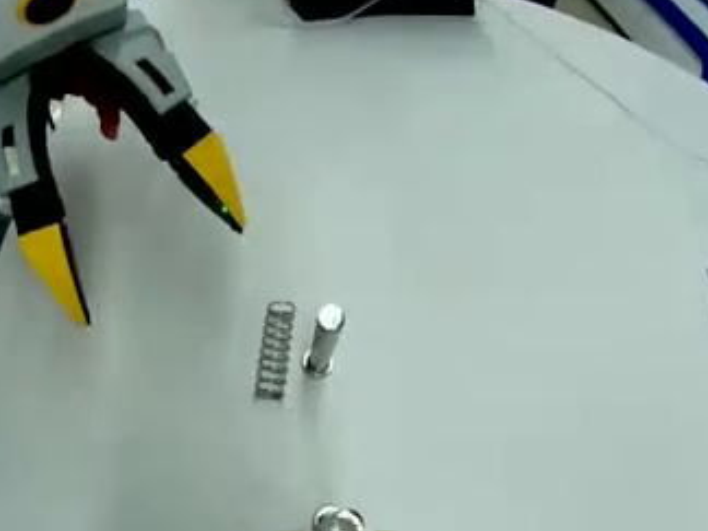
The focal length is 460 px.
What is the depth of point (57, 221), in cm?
17.0
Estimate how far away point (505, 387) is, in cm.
25.6
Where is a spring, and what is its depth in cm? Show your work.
Location: (276, 346)
Endpoints: (268, 401), (282, 301)
Size in pixels = √((282 - 268)² + (401 - 301)²) = 101 px
Actual size ≈ 5.7 cm
Distance = focal length · actual size / size in pixels = 460 · 5.7 / 101 = 26.0 cm
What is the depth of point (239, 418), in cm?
22.7
